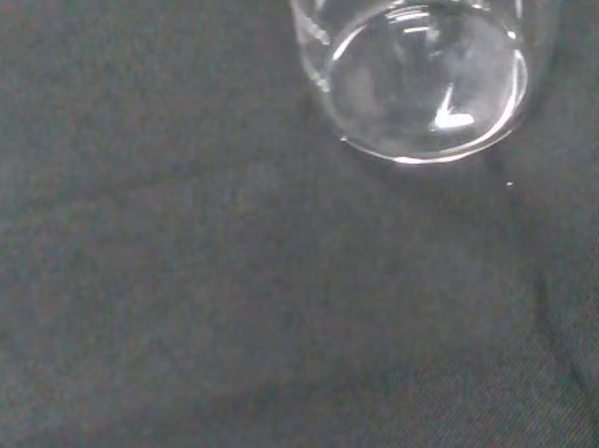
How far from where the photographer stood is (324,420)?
0.601 ft

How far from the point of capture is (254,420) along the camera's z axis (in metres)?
0.18

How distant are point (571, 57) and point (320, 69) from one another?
7.1 cm

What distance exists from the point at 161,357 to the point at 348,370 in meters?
0.04

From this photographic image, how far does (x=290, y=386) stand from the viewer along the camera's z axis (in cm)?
18.8

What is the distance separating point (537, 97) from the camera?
0.22 m

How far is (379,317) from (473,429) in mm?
34

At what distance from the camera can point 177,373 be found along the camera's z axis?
19.4cm

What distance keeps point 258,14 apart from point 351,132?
5.6 cm

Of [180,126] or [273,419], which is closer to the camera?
[273,419]

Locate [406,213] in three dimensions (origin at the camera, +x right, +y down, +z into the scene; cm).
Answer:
(2.7, -0.3, 20.7)

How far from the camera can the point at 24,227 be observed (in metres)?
0.22

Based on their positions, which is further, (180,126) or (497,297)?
(180,126)

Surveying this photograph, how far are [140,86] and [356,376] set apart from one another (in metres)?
0.11

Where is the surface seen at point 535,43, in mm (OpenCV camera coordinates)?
(59, -45, 205)

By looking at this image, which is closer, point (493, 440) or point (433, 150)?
point (493, 440)

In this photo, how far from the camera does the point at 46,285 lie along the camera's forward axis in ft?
0.69

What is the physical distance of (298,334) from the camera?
19.5 centimetres

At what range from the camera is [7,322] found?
0.679ft

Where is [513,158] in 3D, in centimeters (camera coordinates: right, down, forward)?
(5.5, -1.7, 21.1)

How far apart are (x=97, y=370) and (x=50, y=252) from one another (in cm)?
3.7
